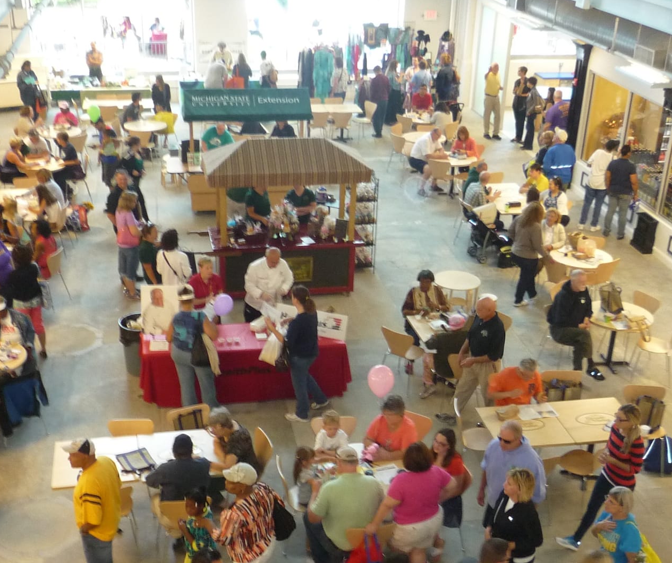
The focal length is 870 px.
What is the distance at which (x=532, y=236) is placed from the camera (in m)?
11.9

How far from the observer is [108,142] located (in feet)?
50.3

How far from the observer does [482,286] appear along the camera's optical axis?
42.8 ft

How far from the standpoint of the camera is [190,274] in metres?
10.5

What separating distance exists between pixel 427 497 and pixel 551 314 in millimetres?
4604

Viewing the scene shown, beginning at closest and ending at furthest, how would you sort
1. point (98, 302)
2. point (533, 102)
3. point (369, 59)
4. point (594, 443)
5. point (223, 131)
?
1. point (594, 443)
2. point (98, 302)
3. point (223, 131)
4. point (533, 102)
5. point (369, 59)

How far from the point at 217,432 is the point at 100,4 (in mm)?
27891

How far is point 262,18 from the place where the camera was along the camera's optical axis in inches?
1139

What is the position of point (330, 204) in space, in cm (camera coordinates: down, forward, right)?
(-127, 1444, -9)

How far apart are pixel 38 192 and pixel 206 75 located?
1042 cm

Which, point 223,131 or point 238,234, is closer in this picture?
point 238,234

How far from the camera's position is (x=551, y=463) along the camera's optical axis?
26.3 ft

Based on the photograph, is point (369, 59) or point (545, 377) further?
point (369, 59)

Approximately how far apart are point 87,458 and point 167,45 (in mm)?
24624

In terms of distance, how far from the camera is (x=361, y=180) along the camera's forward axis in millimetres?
11951

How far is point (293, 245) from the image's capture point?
12.3 meters

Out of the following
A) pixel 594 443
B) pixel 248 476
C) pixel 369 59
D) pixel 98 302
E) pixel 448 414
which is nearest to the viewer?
pixel 248 476

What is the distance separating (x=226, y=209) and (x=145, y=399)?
179 inches

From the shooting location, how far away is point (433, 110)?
69.3 feet

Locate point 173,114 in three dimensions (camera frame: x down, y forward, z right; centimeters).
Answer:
(-373, 1949, -364)

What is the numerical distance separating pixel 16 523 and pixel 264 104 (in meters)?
9.45

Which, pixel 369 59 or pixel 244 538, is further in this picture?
pixel 369 59

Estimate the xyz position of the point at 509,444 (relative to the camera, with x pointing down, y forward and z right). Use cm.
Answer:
(125, 665, 132)
